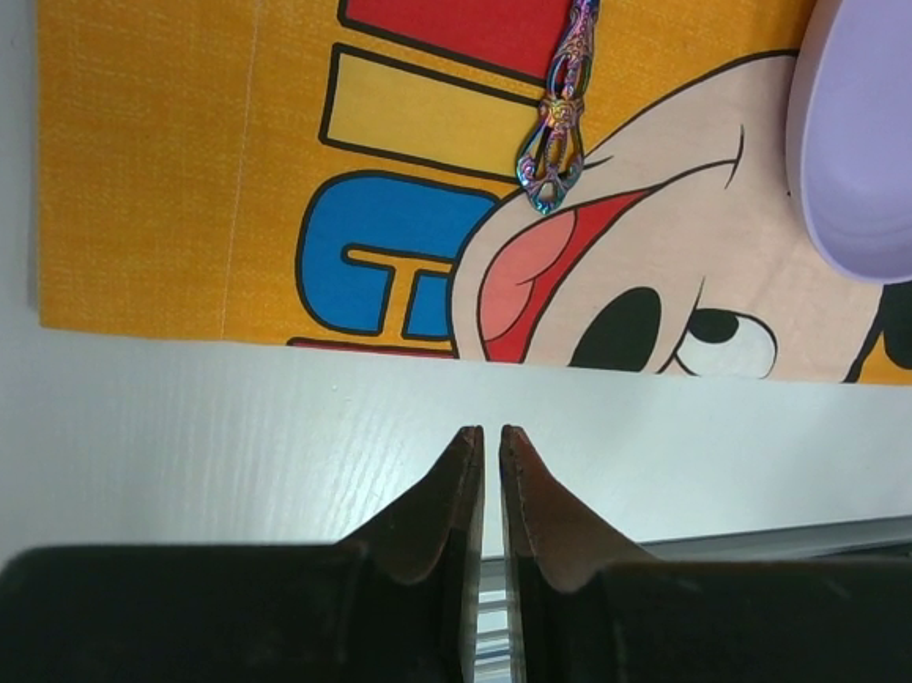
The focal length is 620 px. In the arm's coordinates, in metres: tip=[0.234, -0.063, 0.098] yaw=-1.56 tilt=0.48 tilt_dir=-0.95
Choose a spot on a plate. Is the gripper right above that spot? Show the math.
Plate: pixel (886, 90)
Spot straight below the gripper: (396, 286)
Offset right in the image ≈ 0.204 m
Offset up in the image ≈ 0.050 m
Image right, in the arm's axes = (cos(yaw), sin(yaw)) = (cos(-1.56), sin(-1.56)) = (0.011, -1.000)
Image up, in the arm's axes = (-sin(yaw), cos(yaw)) = (1.000, 0.011)
Move = offset right * image right + offset up * image up = 0.204 * (0.011, -1.000) + 0.050 * (1.000, 0.011) = (0.052, -0.203) m
Goal = tip + move = (0.234, -0.063) + (0.052, -0.203) = (0.286, -0.266) m
Length of the move = sqrt(0.052^2 + (-0.203)^2) = 0.210 m
Lined up (within 0.02 m)? 0.210 >= 0.02, so no
